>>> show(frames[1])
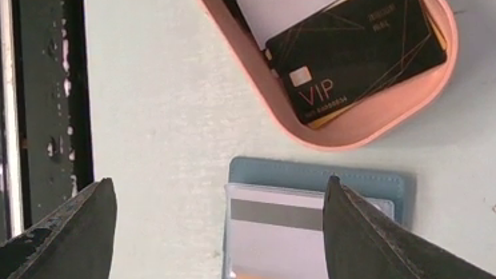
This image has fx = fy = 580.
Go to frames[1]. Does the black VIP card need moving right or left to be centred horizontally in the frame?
left
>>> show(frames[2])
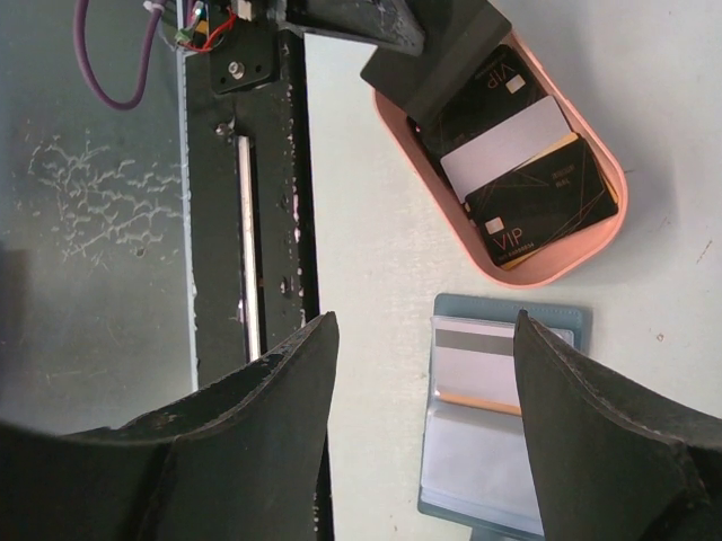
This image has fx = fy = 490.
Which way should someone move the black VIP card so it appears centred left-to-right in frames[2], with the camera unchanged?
left
